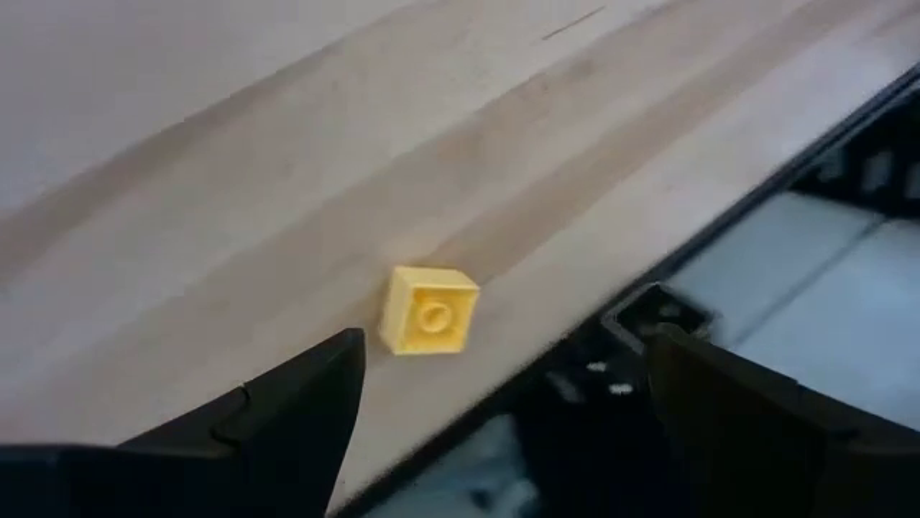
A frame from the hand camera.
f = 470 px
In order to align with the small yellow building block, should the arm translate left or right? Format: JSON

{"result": "left"}

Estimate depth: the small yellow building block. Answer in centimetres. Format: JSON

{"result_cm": 19.2}

